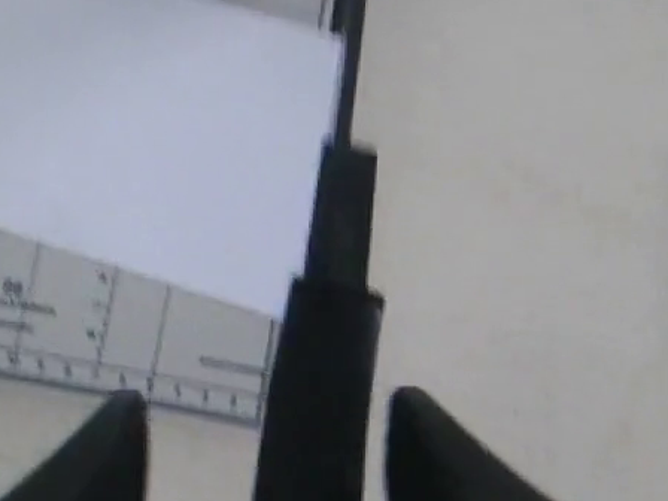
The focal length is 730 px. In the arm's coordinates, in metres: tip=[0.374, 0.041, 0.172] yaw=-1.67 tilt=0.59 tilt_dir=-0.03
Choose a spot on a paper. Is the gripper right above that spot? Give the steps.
Paper: at (96, 172)
Spot straight below the gripper: (268, 436)
Gap right in the picture ~ -0.071 m
Gap up in the picture ~ 0.093 m
Picture right, in the arm's axes = (cos(yaw), sin(yaw)) = (cos(-1.67), sin(-1.67)) = (-0.099, -0.995)
Picture up, in the arm's axes = (-sin(yaw), cos(yaw)) = (0.995, -0.099)
Move = gap right * picture right + gap up * picture up = -0.071 * (-0.099, -0.995) + 0.093 * (0.995, -0.099) = (0.100, 0.061) m
Target = tip + move = (0.374, 0.041) + (0.100, 0.061) = (0.474, 0.102) m
Length of the move = sqrt(0.100**2 + 0.061**2) = 0.117 m
Lined up (within 0.02 m)? 0.117 >= 0.02, so no
